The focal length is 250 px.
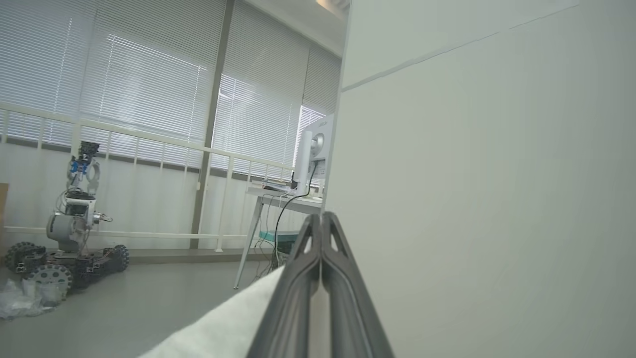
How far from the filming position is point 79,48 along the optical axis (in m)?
1.571

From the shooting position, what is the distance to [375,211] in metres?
0.786

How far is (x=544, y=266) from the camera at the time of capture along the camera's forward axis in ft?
1.467

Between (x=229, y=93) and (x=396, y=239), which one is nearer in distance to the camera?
(x=396, y=239)

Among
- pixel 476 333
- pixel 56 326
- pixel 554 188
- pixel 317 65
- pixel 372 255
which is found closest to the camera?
pixel 554 188

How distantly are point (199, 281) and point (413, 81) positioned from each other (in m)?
1.722

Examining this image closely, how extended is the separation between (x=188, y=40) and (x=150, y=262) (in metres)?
1.758

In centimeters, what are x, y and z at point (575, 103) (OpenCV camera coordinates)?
(47.3, -17.2, 42.9)

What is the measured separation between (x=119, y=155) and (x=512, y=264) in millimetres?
2284

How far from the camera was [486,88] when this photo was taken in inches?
21.92

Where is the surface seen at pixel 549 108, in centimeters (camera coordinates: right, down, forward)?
(44.9, -17.4, 46.1)

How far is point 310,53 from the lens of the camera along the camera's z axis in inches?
98.66

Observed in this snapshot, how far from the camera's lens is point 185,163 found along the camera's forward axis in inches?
78.78

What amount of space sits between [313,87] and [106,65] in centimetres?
171.3

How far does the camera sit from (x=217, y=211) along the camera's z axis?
220.1cm

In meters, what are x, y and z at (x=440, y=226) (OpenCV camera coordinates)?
(0.307, 0.072, 0.615)

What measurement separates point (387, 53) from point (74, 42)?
2.076 metres

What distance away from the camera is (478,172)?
558 mm

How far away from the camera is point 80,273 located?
4.411ft

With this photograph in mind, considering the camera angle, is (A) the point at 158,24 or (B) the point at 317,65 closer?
(A) the point at 158,24

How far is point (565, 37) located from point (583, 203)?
1.051 feet

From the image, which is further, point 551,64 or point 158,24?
point 158,24

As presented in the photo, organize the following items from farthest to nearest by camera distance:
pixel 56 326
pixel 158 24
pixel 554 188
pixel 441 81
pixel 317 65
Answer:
pixel 317 65, pixel 158 24, pixel 56 326, pixel 441 81, pixel 554 188
